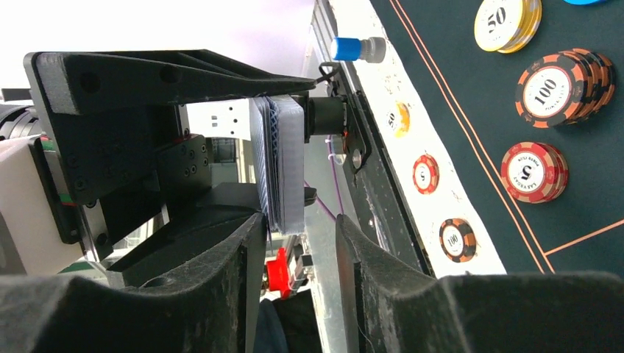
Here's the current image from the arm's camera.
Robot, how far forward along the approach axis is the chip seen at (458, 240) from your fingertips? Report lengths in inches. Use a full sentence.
To be level with the chip seen at (458, 240), the gripper must still advance 2 inches.
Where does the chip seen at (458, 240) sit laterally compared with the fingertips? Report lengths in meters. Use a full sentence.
The off-center distance of the chip seen at (458, 240) from the gripper centerline is 0.13 meters right.
